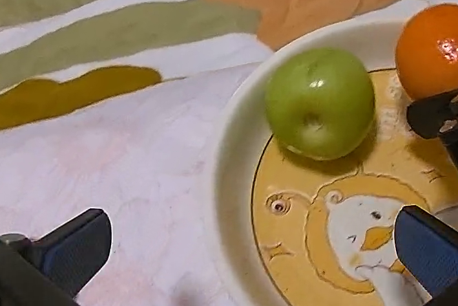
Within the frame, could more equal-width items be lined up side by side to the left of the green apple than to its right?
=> Yes
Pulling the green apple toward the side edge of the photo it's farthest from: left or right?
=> Left
